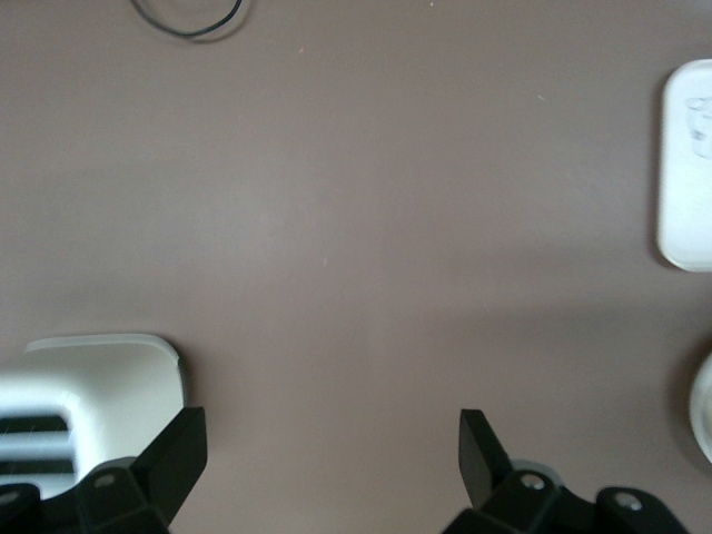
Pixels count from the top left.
**Question:** please estimate depth for the spot at pixel (553, 51)
A) 47 cm
B) 89 cm
**Answer:** A

**Question:** camera to the spot at pixel (63, 129) distance pls
A) 222 cm
B) 108 cm
C) 455 cm
D) 52 cm
**Answer:** D

**Question:** Please tell me the depth of the spot at pixel (609, 325) as seen from the camera.
A) 25 cm
B) 49 cm
C) 97 cm
**Answer:** B

**Question:** The spot at pixel (470, 70) — depth?
A) 48 cm
B) 97 cm
**Answer:** A

